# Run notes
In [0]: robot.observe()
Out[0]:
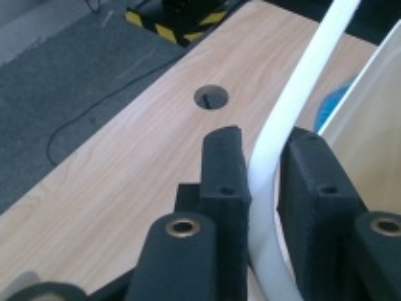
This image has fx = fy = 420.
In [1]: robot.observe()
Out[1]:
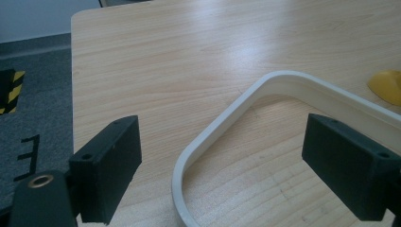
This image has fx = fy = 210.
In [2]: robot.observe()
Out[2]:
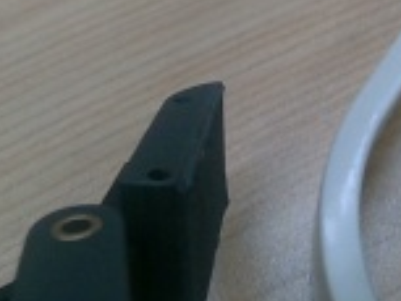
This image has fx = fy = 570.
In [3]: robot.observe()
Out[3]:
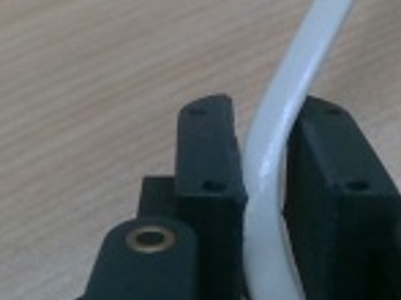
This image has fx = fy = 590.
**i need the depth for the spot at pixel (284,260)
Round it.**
roughly 0.08 meters

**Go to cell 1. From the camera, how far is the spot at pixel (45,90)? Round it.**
roughly 1.06 meters

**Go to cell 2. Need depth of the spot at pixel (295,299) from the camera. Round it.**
roughly 0.11 meters

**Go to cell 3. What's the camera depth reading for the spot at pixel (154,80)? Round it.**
roughly 0.15 meters

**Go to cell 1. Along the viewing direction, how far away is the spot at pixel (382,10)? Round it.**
roughly 0.37 meters

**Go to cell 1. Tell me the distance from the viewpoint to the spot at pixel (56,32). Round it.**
roughly 1.25 meters

